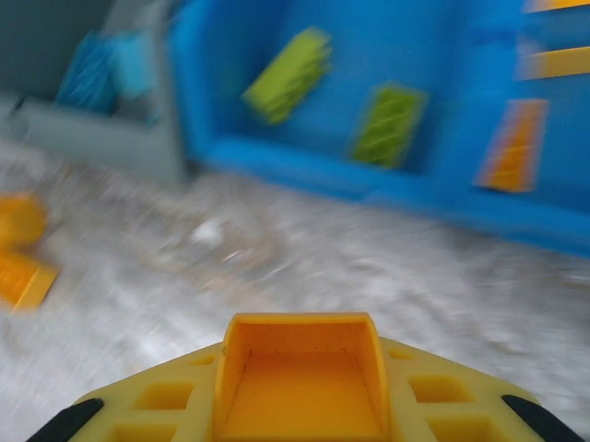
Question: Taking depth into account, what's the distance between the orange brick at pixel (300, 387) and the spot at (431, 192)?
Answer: ~14.8 cm

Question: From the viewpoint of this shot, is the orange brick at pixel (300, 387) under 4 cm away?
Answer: No

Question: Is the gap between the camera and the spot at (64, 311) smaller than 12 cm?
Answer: No

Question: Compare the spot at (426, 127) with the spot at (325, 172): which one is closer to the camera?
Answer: The spot at (325, 172) is closest.

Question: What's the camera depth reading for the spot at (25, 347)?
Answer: I'd say 26.6 cm.

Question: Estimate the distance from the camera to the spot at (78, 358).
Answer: It's 26.0 cm away.

